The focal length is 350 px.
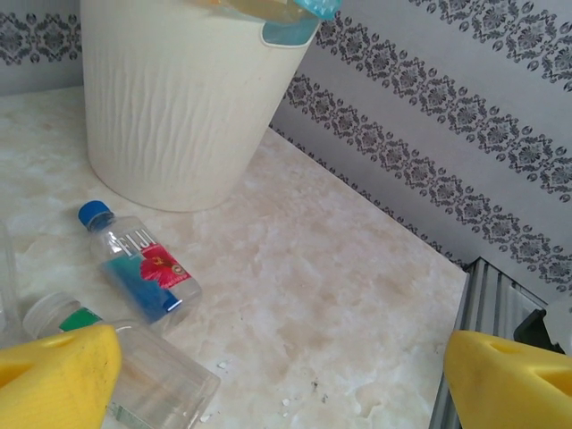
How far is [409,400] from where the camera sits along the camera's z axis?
0.401 metres

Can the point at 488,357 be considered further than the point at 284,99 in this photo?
No

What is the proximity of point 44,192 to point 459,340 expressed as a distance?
1.512 ft

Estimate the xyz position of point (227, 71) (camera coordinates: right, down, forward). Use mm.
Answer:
(-49, -138, 330)

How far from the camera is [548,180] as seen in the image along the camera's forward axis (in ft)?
1.882

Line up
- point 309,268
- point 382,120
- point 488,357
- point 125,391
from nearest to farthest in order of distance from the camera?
1. point 488,357
2. point 125,391
3. point 309,268
4. point 382,120

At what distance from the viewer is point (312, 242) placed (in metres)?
0.530

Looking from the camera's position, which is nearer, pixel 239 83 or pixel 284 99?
pixel 239 83

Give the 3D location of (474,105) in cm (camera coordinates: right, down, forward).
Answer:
(32.6, -18.7, 58.5)

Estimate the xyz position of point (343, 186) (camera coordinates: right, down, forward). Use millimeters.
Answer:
(123, -60, 680)

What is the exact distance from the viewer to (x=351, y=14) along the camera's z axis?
0.626 m

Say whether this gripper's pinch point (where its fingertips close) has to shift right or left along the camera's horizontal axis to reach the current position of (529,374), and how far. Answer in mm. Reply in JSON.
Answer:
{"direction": "right", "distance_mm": 47}

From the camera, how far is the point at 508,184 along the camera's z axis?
607mm

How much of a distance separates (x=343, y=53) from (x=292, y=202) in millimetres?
313

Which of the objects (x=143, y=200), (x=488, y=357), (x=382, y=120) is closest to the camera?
(x=488, y=357)

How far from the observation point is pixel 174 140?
0.381 meters

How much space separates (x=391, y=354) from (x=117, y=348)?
412 mm

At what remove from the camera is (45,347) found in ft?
0.251

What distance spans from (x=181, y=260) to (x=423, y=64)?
0.513 metres

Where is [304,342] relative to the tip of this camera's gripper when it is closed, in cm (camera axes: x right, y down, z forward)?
(2.7, 10.9, 30.9)

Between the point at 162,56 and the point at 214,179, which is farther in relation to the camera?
the point at 214,179

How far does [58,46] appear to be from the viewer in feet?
1.760

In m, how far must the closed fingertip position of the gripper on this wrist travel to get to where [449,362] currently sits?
0.045

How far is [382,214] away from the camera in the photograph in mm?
664

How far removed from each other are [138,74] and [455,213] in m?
0.597

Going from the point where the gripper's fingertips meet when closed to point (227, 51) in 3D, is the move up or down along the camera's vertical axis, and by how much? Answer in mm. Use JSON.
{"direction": "up", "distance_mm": 183}

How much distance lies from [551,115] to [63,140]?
0.723m
